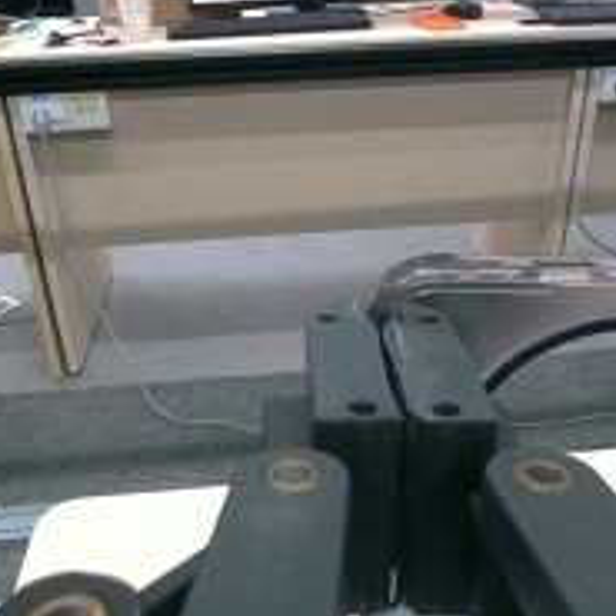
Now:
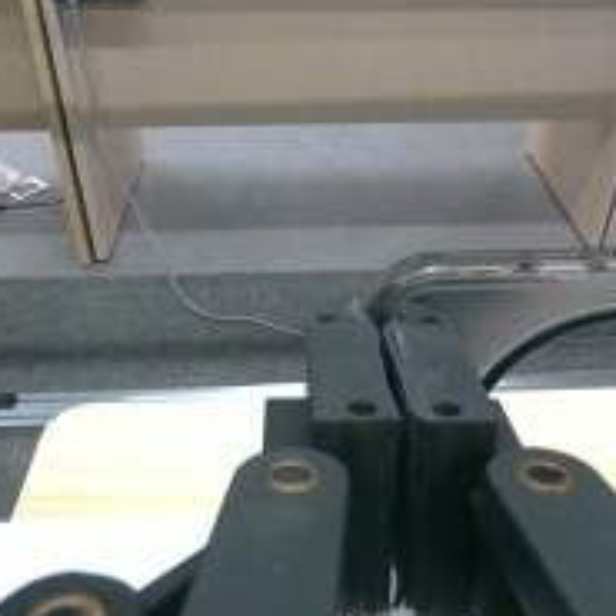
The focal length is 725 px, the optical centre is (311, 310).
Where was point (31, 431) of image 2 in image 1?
[7, 544]
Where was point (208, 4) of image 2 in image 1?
[169, 133]
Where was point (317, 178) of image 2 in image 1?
[280, 283]
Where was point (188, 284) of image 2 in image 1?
[158, 392]
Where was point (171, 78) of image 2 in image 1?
[137, 199]
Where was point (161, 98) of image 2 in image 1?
[128, 218]
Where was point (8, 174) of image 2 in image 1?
out of view
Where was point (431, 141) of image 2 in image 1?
[385, 244]
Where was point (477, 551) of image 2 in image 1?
on the gripper
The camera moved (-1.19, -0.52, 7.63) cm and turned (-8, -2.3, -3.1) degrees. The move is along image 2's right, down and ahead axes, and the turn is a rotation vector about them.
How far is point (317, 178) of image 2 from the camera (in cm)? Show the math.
In image 1: (280, 283)
Lens distortion: small
Without the rotation = (280, 283) rotated by (8, 2.3, 3.1) degrees = (313, 180)
Parallax in x = 313 − 317 = -4 px, too small to triangulate
Estimated depth ≈ 207.4 cm
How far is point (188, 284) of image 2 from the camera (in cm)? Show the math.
In image 1: (158, 392)
Lens distortion: small
Without the rotation = (158, 392) rotated by (8, 2.3, 3.1) degrees = (187, 283)
Parallax in x = 187 − 188 = -1 px, too small to triangulate
Estimated depth ≈ 164.9 cm
